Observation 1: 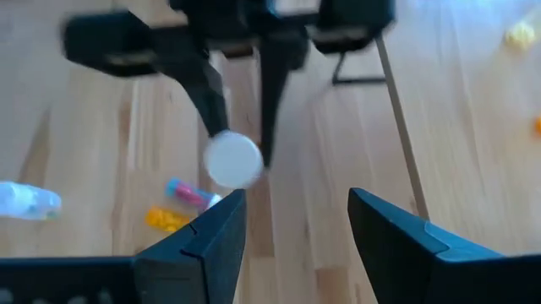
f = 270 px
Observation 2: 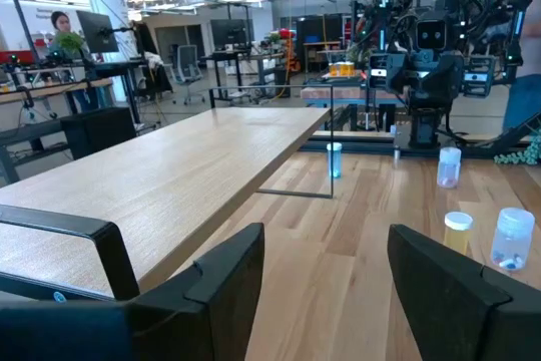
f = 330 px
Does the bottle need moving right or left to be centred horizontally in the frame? Left
